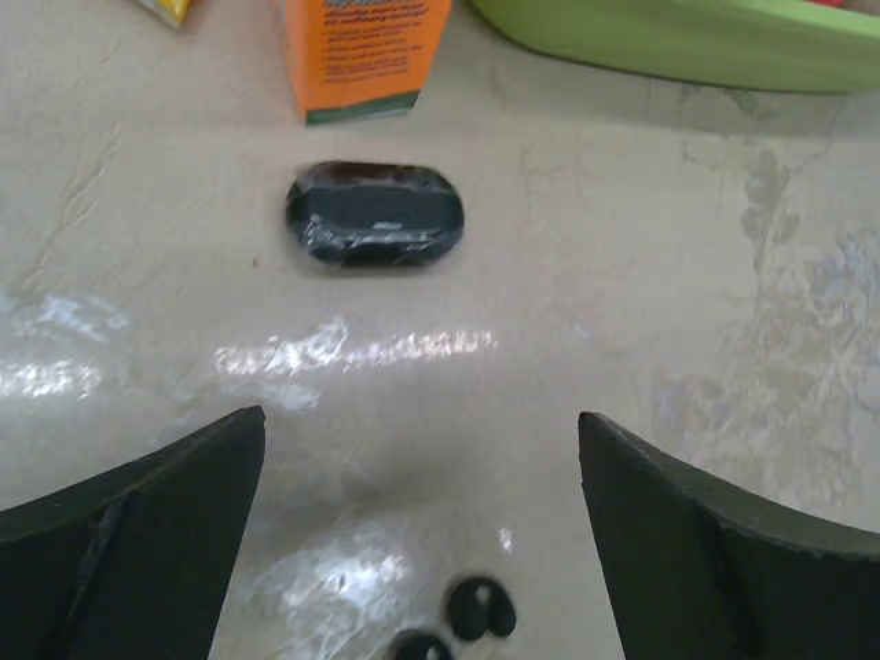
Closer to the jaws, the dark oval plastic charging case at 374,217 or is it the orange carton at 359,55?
the dark oval plastic charging case
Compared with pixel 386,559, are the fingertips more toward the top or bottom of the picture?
top
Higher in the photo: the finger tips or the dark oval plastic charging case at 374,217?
the dark oval plastic charging case at 374,217
